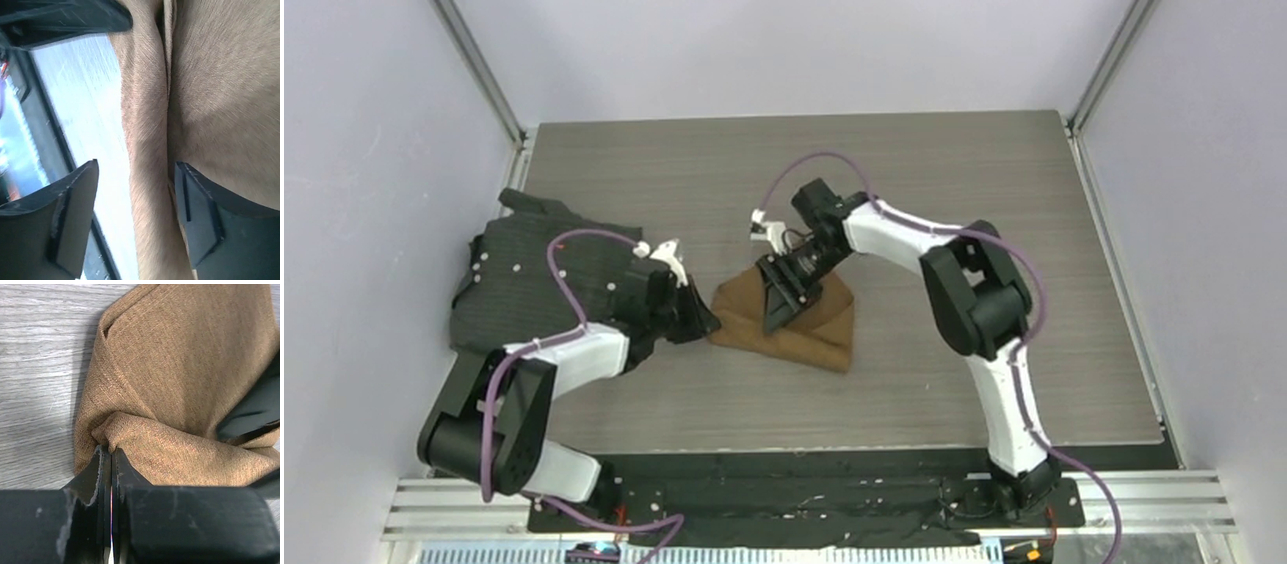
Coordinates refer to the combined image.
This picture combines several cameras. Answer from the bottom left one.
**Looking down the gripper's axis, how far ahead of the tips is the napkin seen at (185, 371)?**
Along the tool axis, the napkin seen at (185, 371) sits beyond the tool tip by 7.3 cm.

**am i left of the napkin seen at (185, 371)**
yes

